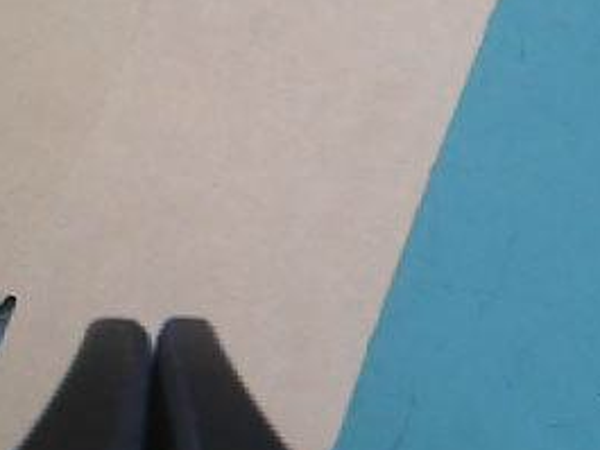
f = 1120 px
distance camera the point at (234, 87)
In centimetres, please. Reply in plain English. The range from the camera to the point at (234, 87) is 34.3 cm.
Give the 3D distance separating the point at (313, 91) and the point at (232, 263). In centimetres, please. Reply in plain English. In the real scene, the point at (313, 91) and the point at (232, 263) are separated by 6.1 cm, point to point.
Say the depth of the point at (12, 238). In centimetres, please. Reply in plain English. Looking through the camera, the point at (12, 238) is about 31.9 cm away.
